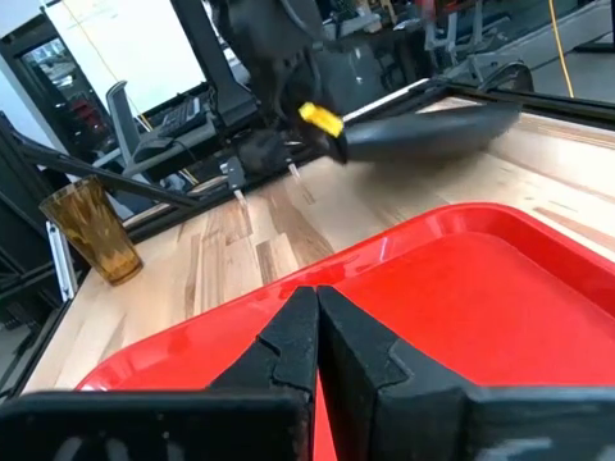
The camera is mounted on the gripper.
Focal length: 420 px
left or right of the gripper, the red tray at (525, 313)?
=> Right.
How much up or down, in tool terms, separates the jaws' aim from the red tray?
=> 101 mm down.
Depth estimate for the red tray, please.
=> 292 mm.
